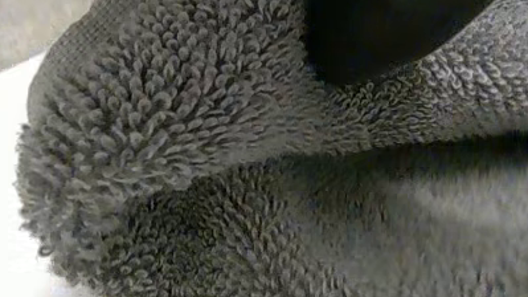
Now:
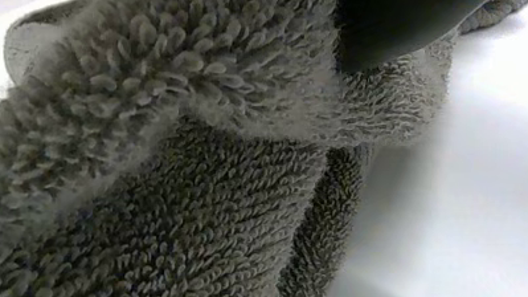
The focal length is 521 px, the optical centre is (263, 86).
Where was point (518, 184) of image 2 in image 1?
out of view
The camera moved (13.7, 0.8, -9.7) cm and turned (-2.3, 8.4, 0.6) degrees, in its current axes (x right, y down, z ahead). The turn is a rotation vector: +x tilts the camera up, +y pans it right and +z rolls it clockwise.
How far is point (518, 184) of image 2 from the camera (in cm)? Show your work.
In image 1: out of view, so can't triangulate
Depth ≈ 22.0 cm
